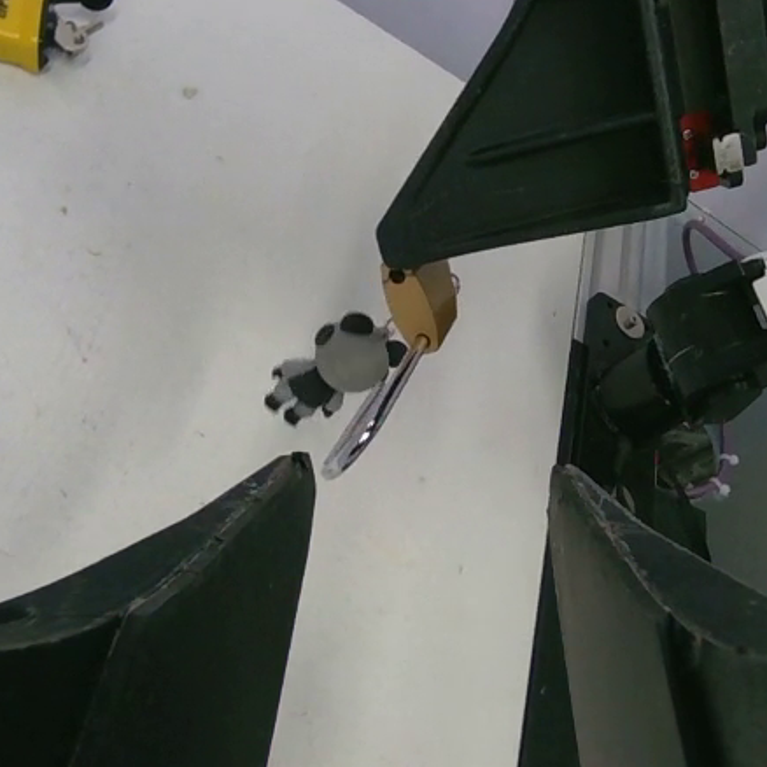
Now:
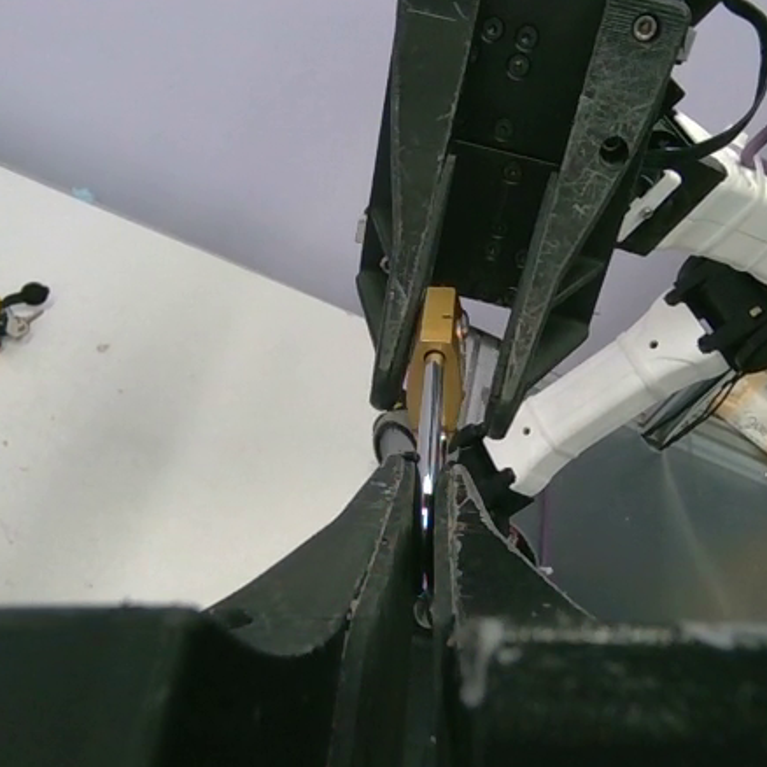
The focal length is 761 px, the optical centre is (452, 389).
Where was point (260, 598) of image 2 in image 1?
on the gripper
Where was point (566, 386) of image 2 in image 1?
out of view
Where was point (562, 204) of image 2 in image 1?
moved
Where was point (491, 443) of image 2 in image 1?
[763, 291]
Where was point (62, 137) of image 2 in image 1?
out of view
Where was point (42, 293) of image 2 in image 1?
out of view
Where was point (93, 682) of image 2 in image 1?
on the gripper
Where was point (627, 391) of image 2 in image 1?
out of view
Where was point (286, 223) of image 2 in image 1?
out of view
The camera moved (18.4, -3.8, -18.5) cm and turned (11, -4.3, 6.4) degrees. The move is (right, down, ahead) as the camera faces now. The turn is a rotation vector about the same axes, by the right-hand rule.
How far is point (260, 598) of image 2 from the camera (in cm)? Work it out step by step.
In image 1: it moves with the camera, so can't triangulate
Depth ≈ 8.1 cm
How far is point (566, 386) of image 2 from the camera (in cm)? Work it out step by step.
In image 1: out of view, so can't triangulate
Depth ≈ 59.5 cm
